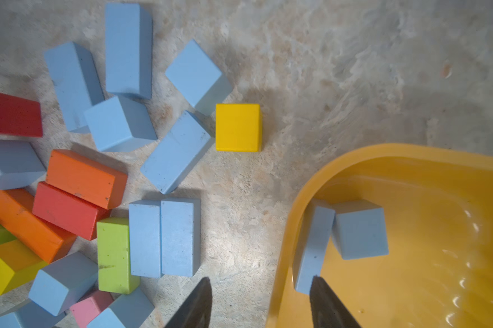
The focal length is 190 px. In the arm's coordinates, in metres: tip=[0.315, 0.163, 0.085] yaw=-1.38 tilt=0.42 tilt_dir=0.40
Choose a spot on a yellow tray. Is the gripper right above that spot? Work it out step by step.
Yellow tray: at (455, 279)
Spot straight below the gripper: (270, 234)
Gap right in the image: about 0.147 m
Gap up in the image: about -0.027 m
Image right, in the arm's axes = (cos(yaw), sin(yaw)) = (cos(-1.38), sin(-1.38)) = (0.190, -0.982)
Image up, in the arm's axes = (-sin(yaw), cos(yaw)) = (0.982, 0.190)
Move = gap right * image right + gap up * image up = 0.147 * (0.190, -0.982) + (-0.027) * (0.982, 0.190) = (0.001, -0.149) m
Target = tip + move = (0.315, 0.163) + (0.001, -0.149) = (0.316, 0.014) m
Length of the move = sqrt(0.001^2 + (-0.149)^2) = 0.149 m
Lined up (within 0.02 m)? 0.149 >= 0.02, so no
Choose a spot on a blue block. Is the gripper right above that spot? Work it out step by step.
Blue block: at (70, 61)
Spot straight below the gripper: (270, 234)
Gap right in the image: about -0.163 m
Gap up in the image: about 0.135 m
Image right, in the arm's axes = (cos(yaw), sin(yaw)) = (cos(-1.38), sin(-1.38)) = (0.190, -0.982)
Image up, in the arm's axes = (-sin(yaw), cos(yaw)) = (0.982, 0.190)
Move = gap right * image right + gap up * image up = -0.163 * (0.190, -0.982) + 0.135 * (0.982, 0.190) = (0.102, 0.186) m
Target = tip + move = (0.315, 0.163) + (0.102, 0.186) = (0.417, 0.349) m
Length of the move = sqrt(0.102^2 + 0.186^2) = 0.212 m
Lined up (within 0.02 m)? 0.212 >= 0.02, so no
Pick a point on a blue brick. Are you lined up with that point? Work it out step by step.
Blue brick: at (188, 141)
Spot straight below the gripper: (270, 234)
Gap right in the image: about -0.065 m
Gap up in the image: about 0.074 m
Image right, in the arm's axes = (cos(yaw), sin(yaw)) = (cos(-1.38), sin(-1.38)) = (0.190, -0.982)
Image up, in the arm's axes = (-sin(yaw), cos(yaw)) = (0.982, 0.190)
Move = gap right * image right + gap up * image up = -0.065 * (0.190, -0.982) + 0.074 * (0.982, 0.190) = (0.060, 0.078) m
Target = tip + move = (0.315, 0.163) + (0.060, 0.078) = (0.375, 0.241) m
Length of the move = sqrt(0.060^2 + 0.078^2) = 0.098 m
Lined up (within 0.02 m)? 0.098 >= 0.02, so no
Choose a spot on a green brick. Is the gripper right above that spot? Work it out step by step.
Green brick: at (116, 280)
Spot straight below the gripper: (270, 234)
Gap right in the image: about -0.137 m
Gap up in the image: about -0.040 m
Image right, in the arm's axes = (cos(yaw), sin(yaw)) = (cos(-1.38), sin(-1.38)) = (0.190, -0.982)
Image up, in the arm's axes = (-sin(yaw), cos(yaw)) = (0.982, 0.190)
Move = gap right * image right + gap up * image up = -0.137 * (0.190, -0.982) + (-0.040) * (0.982, 0.190) = (-0.065, 0.127) m
Target = tip + move = (0.315, 0.163) + (-0.065, 0.127) = (0.250, 0.290) m
Length of the move = sqrt((-0.065)^2 + 0.127^2) = 0.143 m
Lined up (within 0.02 m)? 0.143 >= 0.02, so no
